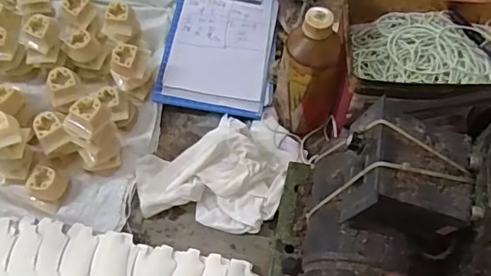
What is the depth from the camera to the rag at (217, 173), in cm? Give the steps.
Edges: (137, 160), (296, 160)
Physical size across the line of sight ≈ 19.7 cm
Apparent size = 296 - 137 = 159 px
Focal length ≈ 490 px
Depth = focal length * physical size / apparent size = 490 * 19.7 / 159 = 60.7 cm
